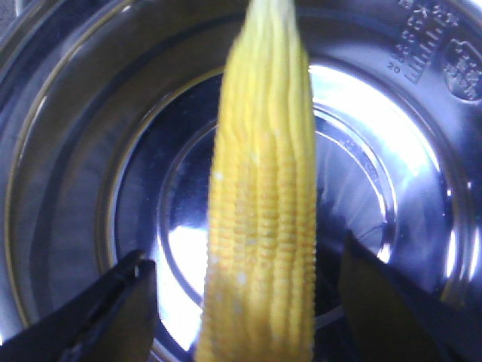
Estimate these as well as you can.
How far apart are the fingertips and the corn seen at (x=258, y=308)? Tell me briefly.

Measured from the fingertips, the corn is 1.8 centimetres away.

